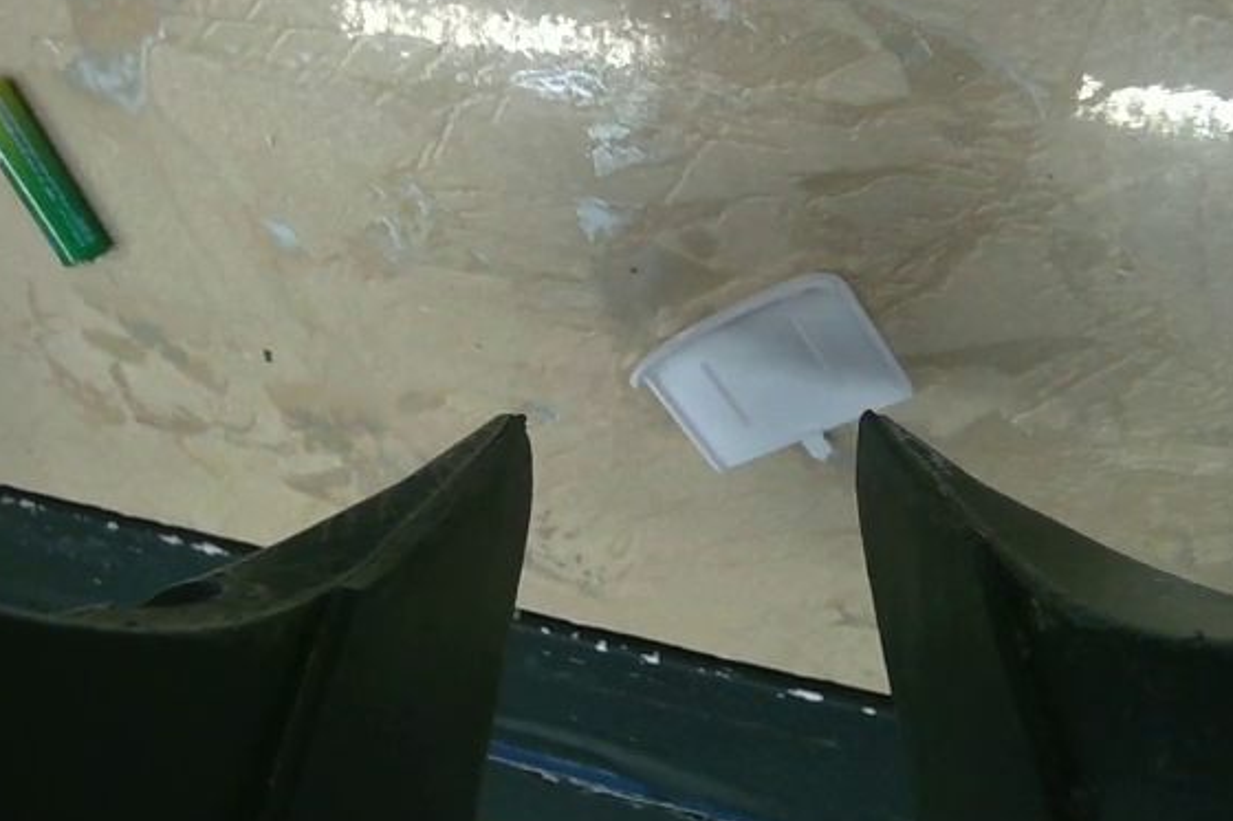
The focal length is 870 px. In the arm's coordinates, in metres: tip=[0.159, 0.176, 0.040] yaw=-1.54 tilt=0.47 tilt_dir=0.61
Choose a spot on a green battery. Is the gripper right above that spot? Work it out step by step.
Green battery: at (14, 135)
Spot straight below the gripper: (737, 342)
Offset right in the picture ≈ -0.165 m
Offset up in the picture ≈ 0.035 m
Picture right, in the arm's axes = (cos(yaw), sin(yaw)) = (cos(-1.54), sin(-1.54)) = (0.031, -1.000)
Picture up, in the arm's axes = (-sin(yaw), cos(yaw)) = (1.000, 0.031)
Move = offset right × picture right + offset up × picture up = -0.165 × (0.031, -1.000) + 0.035 × (1.000, 0.031) = (0.030, 0.166) m
Goal = tip + move = (0.159, 0.176) + (0.030, 0.166) = (0.189, 0.342) m
Distance to move = √(0.030² + 0.166²) = 0.169 m
Lined up (within 0.02 m)? 0.169 ≥ 0.02, so no
